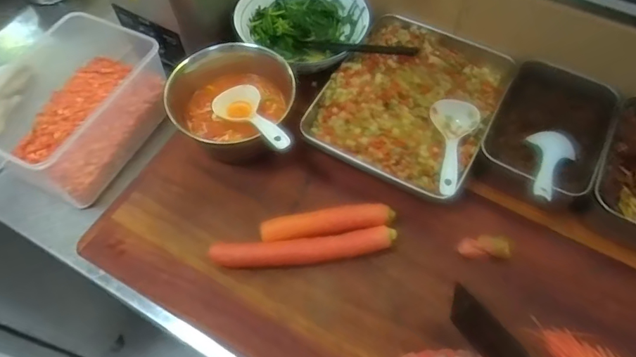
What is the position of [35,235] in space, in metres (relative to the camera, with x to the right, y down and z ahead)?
(-0.385, 0.077, 0.637)

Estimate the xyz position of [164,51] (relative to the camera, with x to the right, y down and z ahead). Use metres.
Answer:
(-0.248, -0.206, 0.746)

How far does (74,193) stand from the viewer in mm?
633

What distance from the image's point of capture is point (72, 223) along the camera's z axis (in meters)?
0.66

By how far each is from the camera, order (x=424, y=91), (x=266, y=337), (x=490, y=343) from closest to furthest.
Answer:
(x=490, y=343) < (x=266, y=337) < (x=424, y=91)

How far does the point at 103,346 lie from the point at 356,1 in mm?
955

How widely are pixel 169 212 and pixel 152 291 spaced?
11.0 centimetres

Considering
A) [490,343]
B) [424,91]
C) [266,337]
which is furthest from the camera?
[424,91]

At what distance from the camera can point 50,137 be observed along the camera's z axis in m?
0.68

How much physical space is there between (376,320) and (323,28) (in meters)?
0.48

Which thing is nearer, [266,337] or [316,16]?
[266,337]

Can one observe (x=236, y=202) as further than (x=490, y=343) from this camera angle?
Yes

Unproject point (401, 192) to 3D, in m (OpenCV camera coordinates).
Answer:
(0.114, 0.019, 0.633)

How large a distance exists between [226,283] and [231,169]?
0.548ft

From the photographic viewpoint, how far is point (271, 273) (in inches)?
23.34

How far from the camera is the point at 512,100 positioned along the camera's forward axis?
689 millimetres

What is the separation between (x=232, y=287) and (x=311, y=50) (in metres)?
0.40

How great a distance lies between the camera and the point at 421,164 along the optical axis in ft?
2.01

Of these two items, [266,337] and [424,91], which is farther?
[424,91]

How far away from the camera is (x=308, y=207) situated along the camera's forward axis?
64.7cm

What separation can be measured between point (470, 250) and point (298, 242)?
0.712 feet

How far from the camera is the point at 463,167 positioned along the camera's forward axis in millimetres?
611

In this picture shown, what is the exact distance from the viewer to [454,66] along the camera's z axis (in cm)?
73.1
